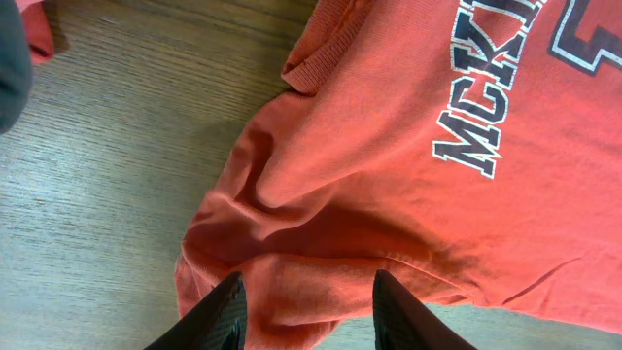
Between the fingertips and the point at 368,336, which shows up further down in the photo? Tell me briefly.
The point at 368,336 is further down in the photo.
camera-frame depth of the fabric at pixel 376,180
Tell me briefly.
Estimated at 18.0 cm.
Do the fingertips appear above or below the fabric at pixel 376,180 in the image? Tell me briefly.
In the image, the fingertips are below the fabric at pixel 376,180.
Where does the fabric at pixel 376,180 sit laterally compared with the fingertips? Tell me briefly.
Just about 3.8 cm right.
